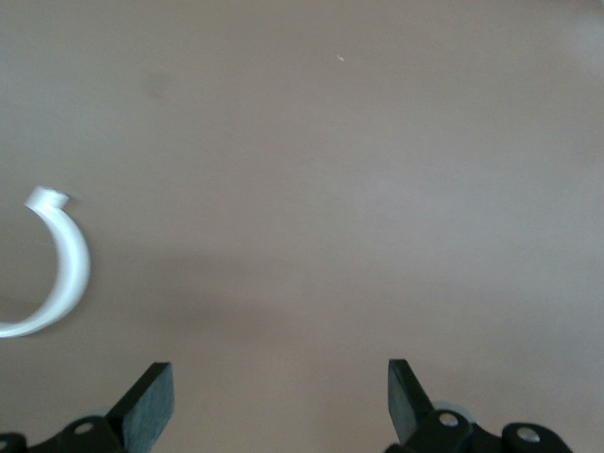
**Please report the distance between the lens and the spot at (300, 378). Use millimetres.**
About 444 mm

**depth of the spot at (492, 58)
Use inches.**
About 17.2 in

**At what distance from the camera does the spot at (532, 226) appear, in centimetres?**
About 45.1 cm

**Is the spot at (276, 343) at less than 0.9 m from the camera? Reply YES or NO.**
YES

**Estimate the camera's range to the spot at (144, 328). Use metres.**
About 0.429 m

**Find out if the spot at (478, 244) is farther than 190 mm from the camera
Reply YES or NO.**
YES

